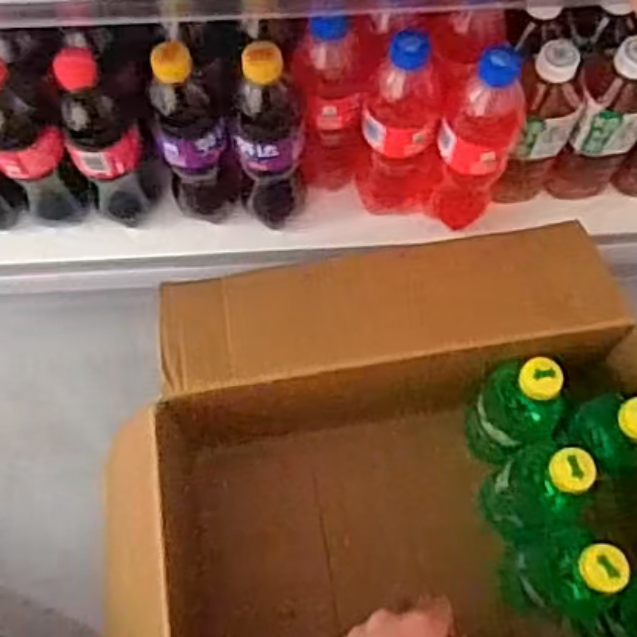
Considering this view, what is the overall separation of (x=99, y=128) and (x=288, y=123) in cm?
15.2

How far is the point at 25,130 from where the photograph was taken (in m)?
0.666

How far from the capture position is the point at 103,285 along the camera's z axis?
898 mm

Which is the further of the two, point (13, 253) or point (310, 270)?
point (13, 253)

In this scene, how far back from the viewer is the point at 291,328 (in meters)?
0.735

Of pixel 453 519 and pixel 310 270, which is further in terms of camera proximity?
pixel 453 519

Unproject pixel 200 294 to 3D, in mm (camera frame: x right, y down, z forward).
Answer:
(-101, -23, 735)

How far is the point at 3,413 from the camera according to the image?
0.996 metres

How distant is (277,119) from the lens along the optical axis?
2.169ft

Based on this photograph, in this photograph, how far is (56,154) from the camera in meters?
0.703

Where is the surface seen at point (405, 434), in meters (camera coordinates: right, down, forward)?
(0.083, 0.108, 0.880)

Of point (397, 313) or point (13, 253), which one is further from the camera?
point (13, 253)

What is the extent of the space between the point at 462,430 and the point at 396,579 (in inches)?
5.97

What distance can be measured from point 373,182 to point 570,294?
7.66 inches

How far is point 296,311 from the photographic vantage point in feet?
2.441

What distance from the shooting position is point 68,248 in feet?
2.804

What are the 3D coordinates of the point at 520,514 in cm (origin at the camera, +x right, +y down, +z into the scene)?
(16.6, 15.6, 76.3)

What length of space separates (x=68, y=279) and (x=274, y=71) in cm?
38.5

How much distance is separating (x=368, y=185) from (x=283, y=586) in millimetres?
386

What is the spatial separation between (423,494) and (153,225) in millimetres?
370

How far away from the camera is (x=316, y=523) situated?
876 mm
